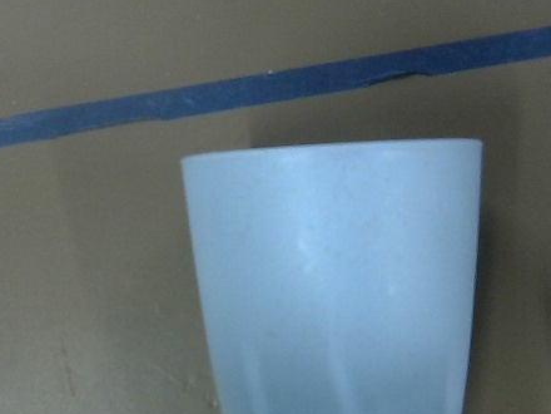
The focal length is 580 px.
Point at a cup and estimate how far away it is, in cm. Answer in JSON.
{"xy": [336, 250], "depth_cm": 12.7}
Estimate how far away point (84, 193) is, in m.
0.20
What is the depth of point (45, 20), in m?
0.19
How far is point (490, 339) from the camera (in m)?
0.20
